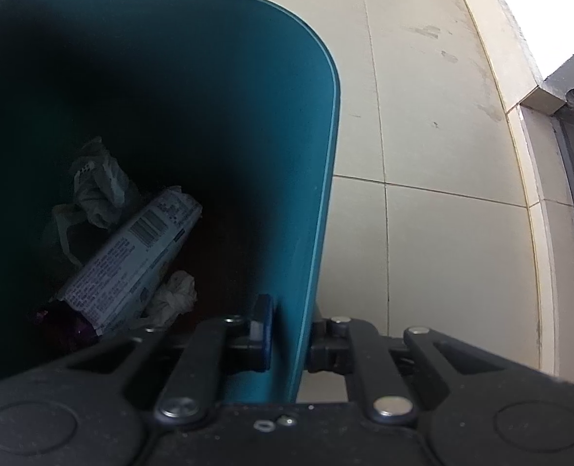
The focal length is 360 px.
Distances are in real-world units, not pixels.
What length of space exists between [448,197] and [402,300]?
16.8cm

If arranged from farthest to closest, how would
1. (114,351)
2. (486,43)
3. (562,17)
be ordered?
(486,43)
(562,17)
(114,351)

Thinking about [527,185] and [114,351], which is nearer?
[114,351]

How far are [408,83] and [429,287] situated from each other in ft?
1.054

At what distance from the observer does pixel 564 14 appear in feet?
1.281

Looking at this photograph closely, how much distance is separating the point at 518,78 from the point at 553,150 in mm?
144

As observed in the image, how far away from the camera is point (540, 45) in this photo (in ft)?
1.522

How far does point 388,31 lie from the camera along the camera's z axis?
0.550 metres

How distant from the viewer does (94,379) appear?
0.060m

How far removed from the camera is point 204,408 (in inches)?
2.21

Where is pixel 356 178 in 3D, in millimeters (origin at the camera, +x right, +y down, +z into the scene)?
(88, -69, 448)

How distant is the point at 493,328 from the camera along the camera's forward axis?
16.67 inches

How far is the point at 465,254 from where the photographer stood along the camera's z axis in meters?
0.447

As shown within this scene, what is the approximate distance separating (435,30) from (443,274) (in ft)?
1.582

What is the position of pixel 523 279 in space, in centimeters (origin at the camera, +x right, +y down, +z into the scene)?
(35.4, 7.3, 45.5)

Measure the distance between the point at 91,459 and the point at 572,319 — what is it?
600mm

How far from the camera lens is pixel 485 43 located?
59.7 cm

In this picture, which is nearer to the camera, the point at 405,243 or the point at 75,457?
the point at 75,457

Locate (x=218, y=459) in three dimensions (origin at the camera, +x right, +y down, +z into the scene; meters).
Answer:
(-0.010, 0.034, 0.045)

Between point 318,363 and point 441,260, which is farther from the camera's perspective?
point 441,260

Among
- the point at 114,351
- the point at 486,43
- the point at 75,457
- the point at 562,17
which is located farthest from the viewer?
the point at 486,43

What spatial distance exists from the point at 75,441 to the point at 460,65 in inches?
28.30

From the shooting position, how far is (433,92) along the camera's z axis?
525 mm
